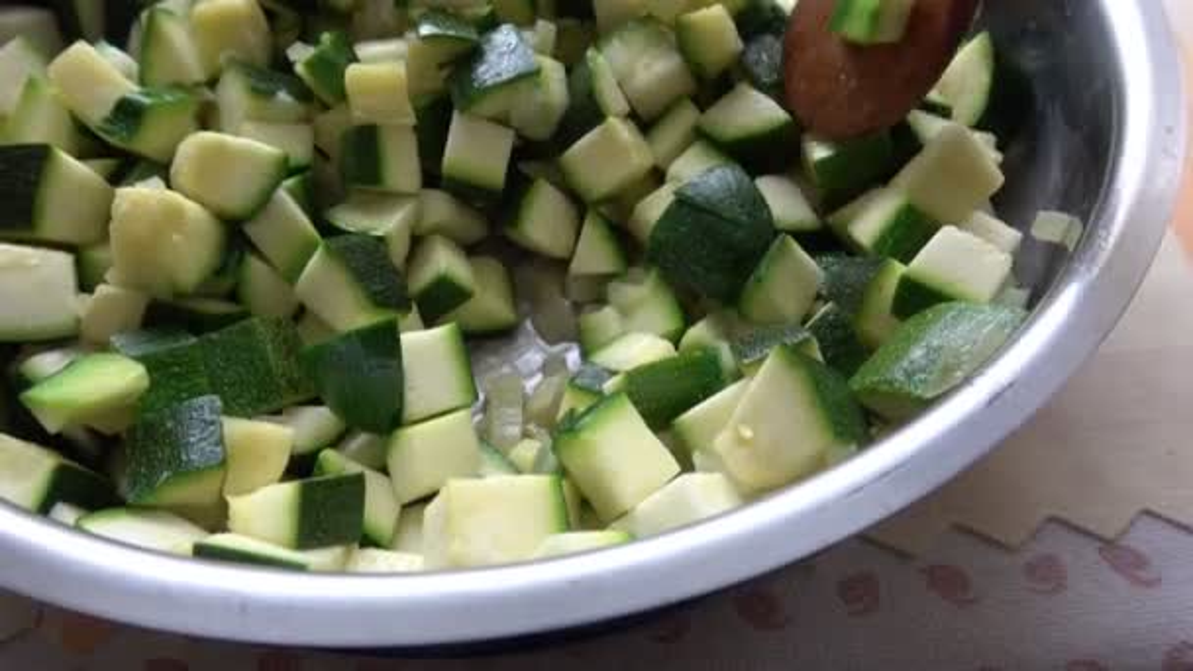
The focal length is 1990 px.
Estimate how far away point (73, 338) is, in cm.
42.2
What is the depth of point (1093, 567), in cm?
40.9
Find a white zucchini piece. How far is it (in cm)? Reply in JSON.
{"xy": [787, 422], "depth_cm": 37.9}
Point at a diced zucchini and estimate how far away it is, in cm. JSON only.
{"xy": [933, 356], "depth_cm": 38.0}
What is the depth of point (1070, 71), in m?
0.43
